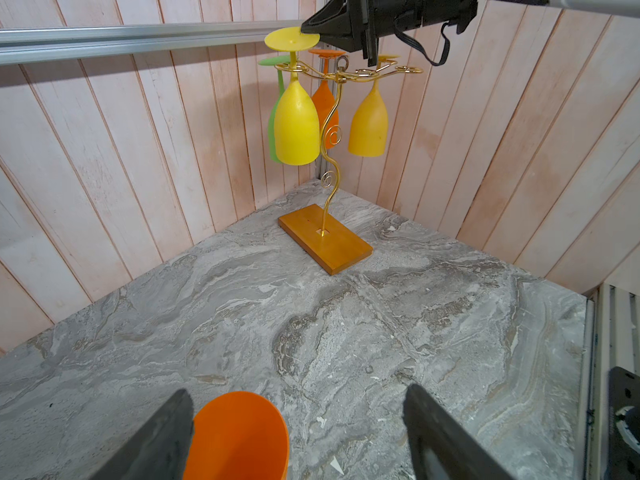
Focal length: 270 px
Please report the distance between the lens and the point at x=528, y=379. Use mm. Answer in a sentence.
The point at x=528, y=379 appears at a camera distance of 441 millimeters.
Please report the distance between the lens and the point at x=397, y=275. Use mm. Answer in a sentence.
The point at x=397, y=275 appears at a camera distance of 587 millimeters.
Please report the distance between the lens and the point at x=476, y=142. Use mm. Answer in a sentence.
The point at x=476, y=142 appears at a camera distance of 650 millimeters.
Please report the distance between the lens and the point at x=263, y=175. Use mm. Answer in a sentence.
The point at x=263, y=175 appears at a camera distance of 740 millimeters.
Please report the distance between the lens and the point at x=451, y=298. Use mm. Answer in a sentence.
The point at x=451, y=298 appears at a camera distance of 551 millimeters.
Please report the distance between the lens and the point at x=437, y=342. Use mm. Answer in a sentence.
The point at x=437, y=342 appears at a camera distance of 474 millimeters.
